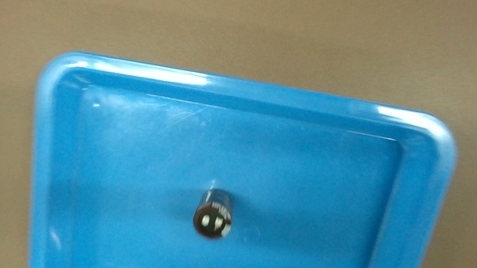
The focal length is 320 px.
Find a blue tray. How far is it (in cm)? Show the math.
Position in the image: (334, 179)
Endpoints: (32, 190), (420, 258)
Span in pixels = √((420 - 32)² + (258 - 190)²) = 394 px
Actual span ≈ 33.4 cm
Depth = focal length × actual span / span in pixels = 320 × 33.4 / 394 = 27.1 cm
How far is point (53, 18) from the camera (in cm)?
27.3
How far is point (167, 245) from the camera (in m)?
0.309
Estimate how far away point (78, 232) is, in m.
0.313
